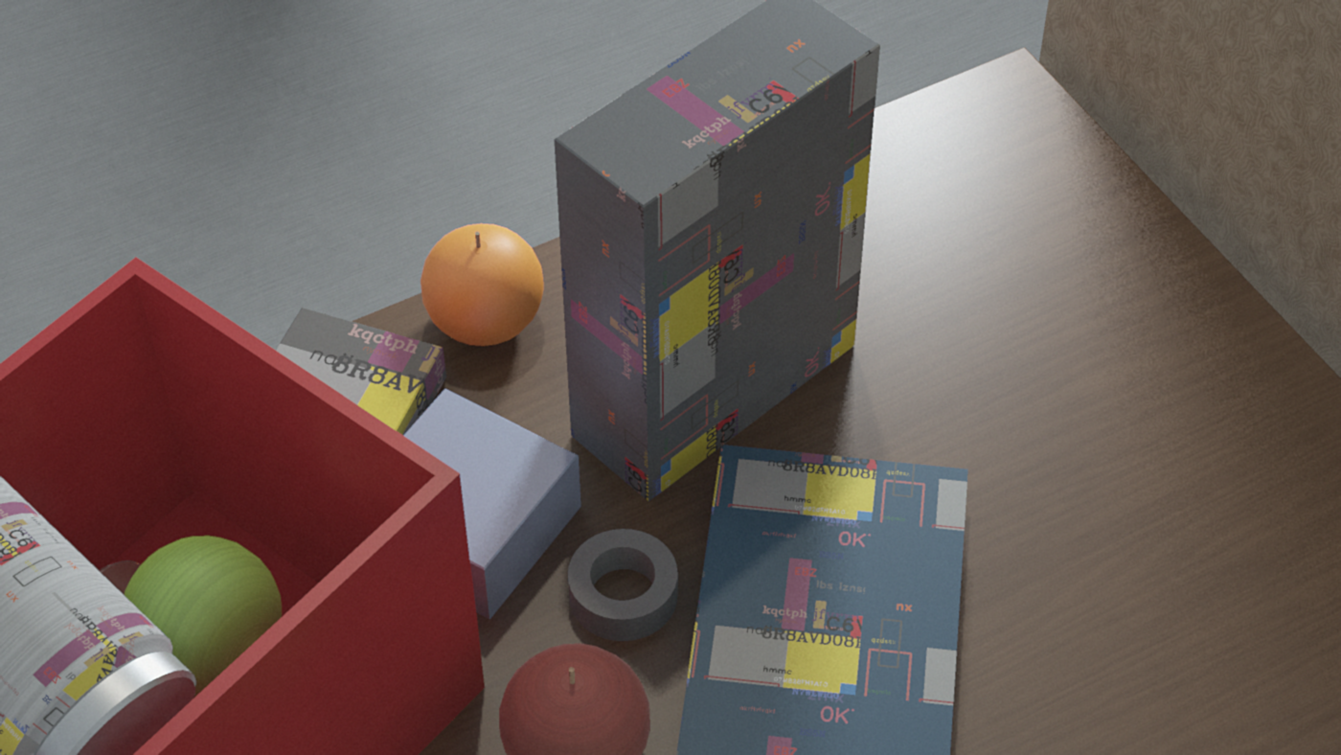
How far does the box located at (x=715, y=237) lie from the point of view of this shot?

1122 mm

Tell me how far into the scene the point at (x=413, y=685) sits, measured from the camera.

1096 mm

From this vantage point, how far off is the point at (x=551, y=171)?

2439 mm

